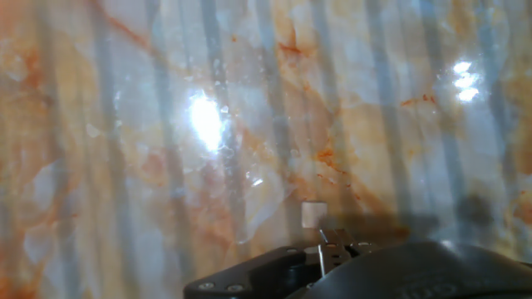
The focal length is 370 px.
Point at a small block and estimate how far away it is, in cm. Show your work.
Location: (312, 208)
Edge pixels: (314, 202), (314, 227)
Apparent size = 227 − 202 = 25 px
Real size ≈ 2.0 cm
Depth = focal length × real size ÷ apparent size = 370 × 2.0 ÷ 25 = 29.6 cm
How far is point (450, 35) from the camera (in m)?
0.317
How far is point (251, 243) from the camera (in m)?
0.304
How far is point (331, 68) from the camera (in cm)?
31.3
